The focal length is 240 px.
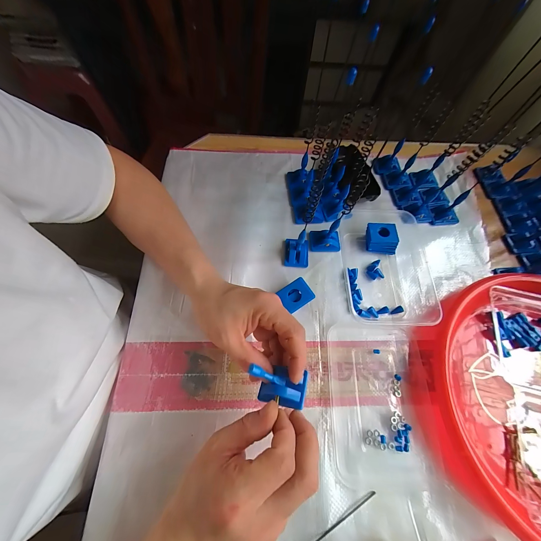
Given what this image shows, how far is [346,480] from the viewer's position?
251 mm

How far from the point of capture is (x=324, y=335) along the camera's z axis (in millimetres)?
312

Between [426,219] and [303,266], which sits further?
[426,219]

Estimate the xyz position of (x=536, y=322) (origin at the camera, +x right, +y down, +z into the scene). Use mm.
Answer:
(371, 73, 333)

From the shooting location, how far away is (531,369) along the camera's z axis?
0.305 m

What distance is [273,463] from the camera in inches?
6.53

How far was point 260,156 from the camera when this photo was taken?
43.3 cm

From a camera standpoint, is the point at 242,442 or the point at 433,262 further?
the point at 433,262

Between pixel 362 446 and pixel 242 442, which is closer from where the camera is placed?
pixel 242 442

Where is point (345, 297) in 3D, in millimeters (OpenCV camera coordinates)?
(106, 38, 335)

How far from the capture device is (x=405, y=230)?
38.7 cm

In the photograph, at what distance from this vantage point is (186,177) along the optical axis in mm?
405

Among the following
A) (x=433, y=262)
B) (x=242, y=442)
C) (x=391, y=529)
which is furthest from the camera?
(x=433, y=262)

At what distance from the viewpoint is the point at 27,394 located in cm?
17.6

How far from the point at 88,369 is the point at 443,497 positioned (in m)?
0.388

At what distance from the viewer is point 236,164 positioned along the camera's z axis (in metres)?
0.419

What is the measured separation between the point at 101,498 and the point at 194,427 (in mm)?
105

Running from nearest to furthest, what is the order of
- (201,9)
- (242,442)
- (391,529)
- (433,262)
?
(242,442) < (391,529) < (433,262) < (201,9)

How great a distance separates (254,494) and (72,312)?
21.4 centimetres

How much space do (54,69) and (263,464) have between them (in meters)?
1.585

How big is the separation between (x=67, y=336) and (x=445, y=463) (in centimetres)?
40.9

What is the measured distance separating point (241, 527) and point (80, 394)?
0.593ft

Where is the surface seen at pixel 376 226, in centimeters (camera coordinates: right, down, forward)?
(16.0, -6.6, 35.9)
